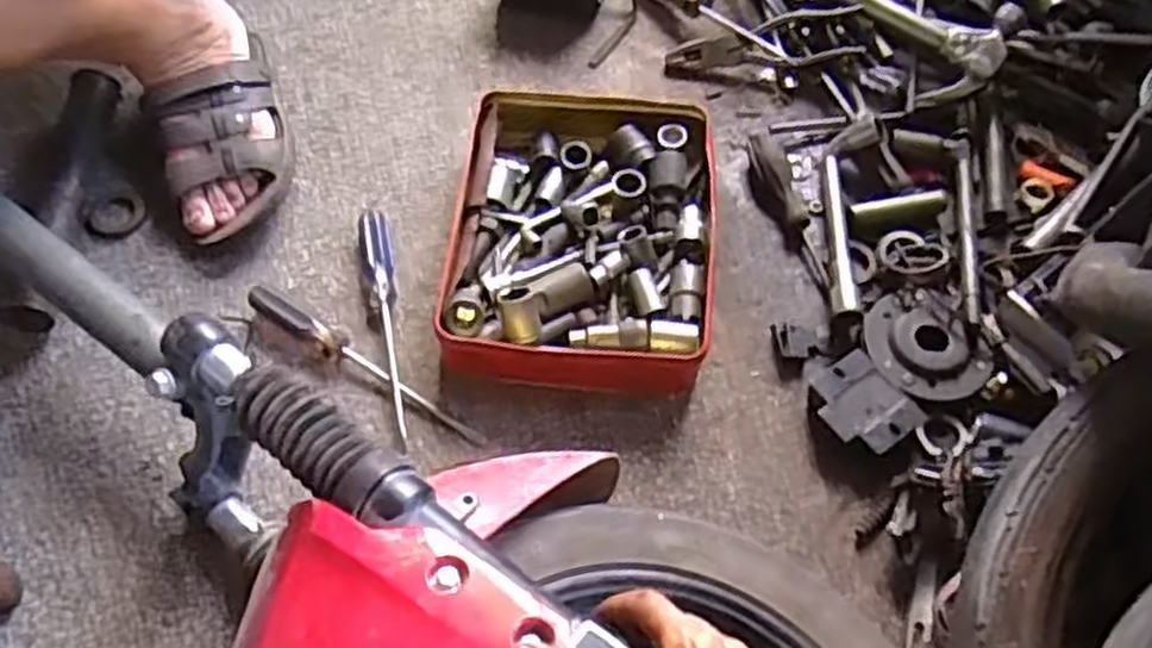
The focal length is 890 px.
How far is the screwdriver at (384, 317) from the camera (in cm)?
73.7
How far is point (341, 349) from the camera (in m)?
0.715
